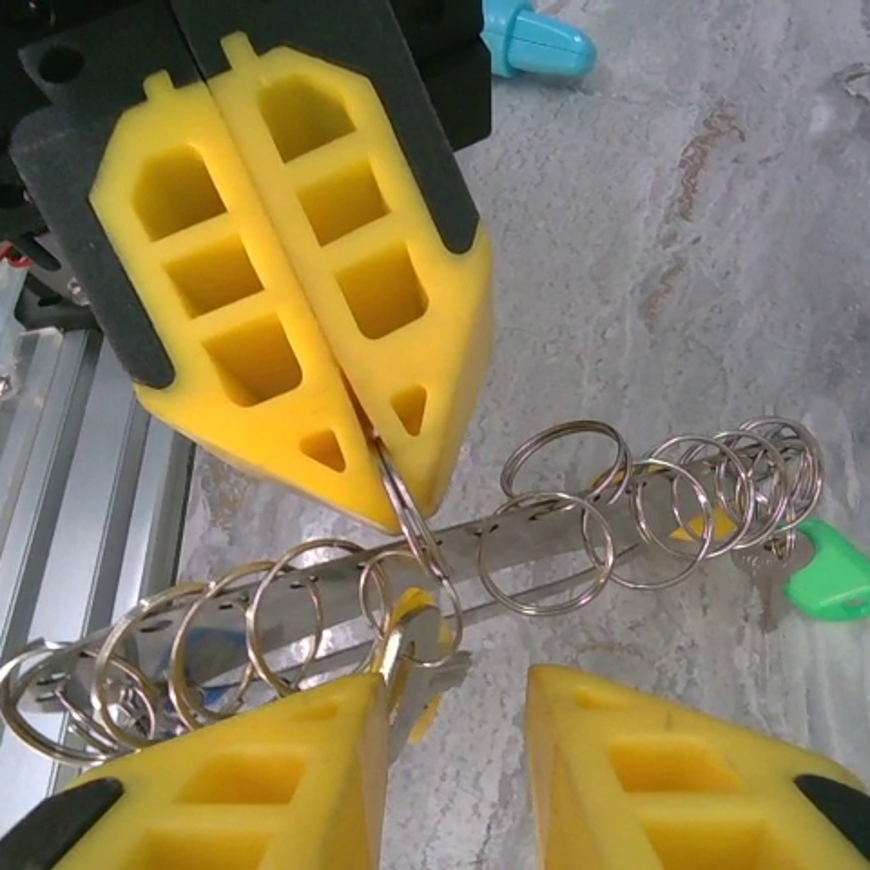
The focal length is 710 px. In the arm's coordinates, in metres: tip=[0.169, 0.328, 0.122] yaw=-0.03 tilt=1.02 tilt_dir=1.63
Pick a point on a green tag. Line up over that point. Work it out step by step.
Green tag: at (838, 584)
Where the gripper would land: (520, 793)
Gap right in the picture ≈ 0.085 m
Gap up in the picture ≈ 0.042 m
Picture right, in the arm's axes = (cos(yaw), sin(yaw)) = (cos(-0.03), sin(-0.03)) = (1.000, -0.030)
Picture up, in the arm's axes = (-sin(yaw), cos(yaw)) = (0.030, 1.000)
Move = gap right × picture right + gap up × picture up = 0.085 × (1.000, -0.030) + 0.042 × (0.030, 1.000) = (0.086, 0.039) m
Goal = tip + move = (0.169, 0.328) + (0.086, 0.039) = (0.255, 0.367) m
Length of the move = √(0.086² + 0.039²) = 0.094 m
Lined up before the move (within 0.02 m)? 0.094 ≥ 0.02, so no
